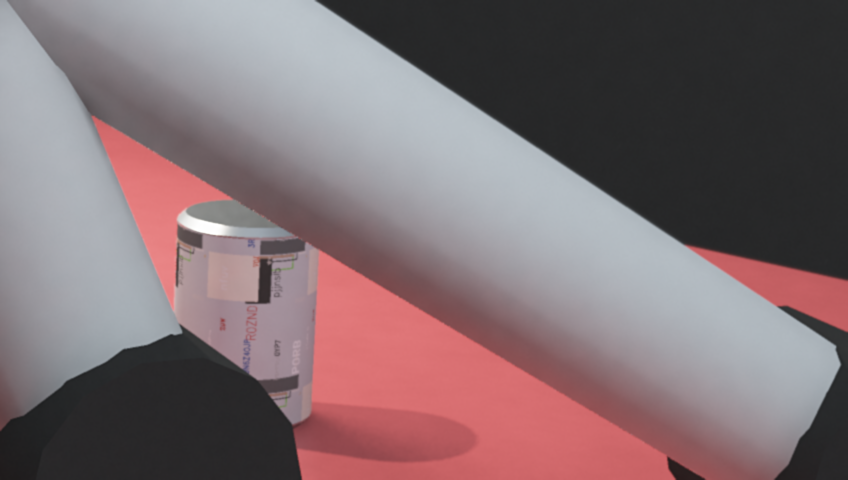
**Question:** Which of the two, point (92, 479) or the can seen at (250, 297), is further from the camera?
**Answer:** can seen at (250, 297)

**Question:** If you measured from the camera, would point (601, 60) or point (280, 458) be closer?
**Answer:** point (280, 458)

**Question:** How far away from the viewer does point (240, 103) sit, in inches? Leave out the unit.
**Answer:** 30.0

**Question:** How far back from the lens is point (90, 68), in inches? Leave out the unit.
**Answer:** 29.2

